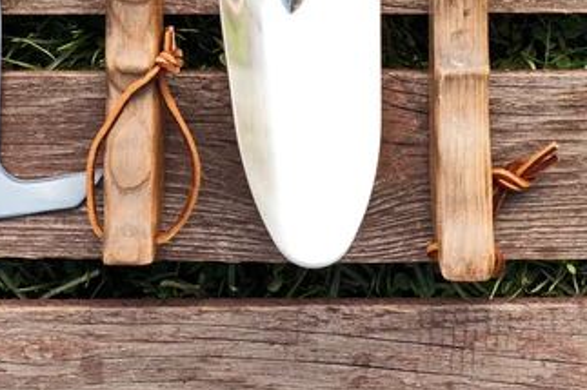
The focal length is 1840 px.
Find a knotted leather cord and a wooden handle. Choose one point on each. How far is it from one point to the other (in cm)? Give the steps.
Knotted leather cord: at (160, 77), depth: about 79.1 cm
Wooden handle: at (460, 122), depth: about 79.4 cm
Difference in the image plane: about 13.1 cm
Depth difference = 79.4 - 79.1 = 0.3 cm
Total distance = sqrt(difference in the image plane^2 + depth difference^2) = sqrt(13.1^2 + 0.3^2) = 13.1 cm
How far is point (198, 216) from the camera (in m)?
0.825
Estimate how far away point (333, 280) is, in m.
0.841
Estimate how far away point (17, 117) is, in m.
0.832
